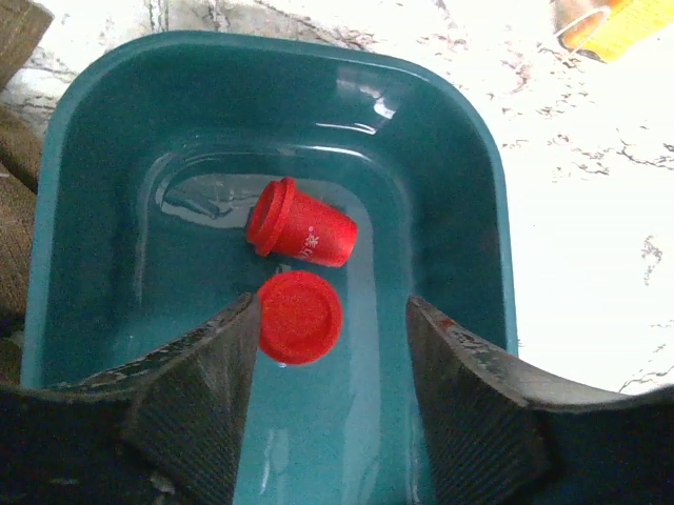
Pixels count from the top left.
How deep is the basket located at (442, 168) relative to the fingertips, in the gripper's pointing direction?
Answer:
Looks like 6.8 cm.
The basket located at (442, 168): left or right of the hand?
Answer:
Right, as far as I can tell.
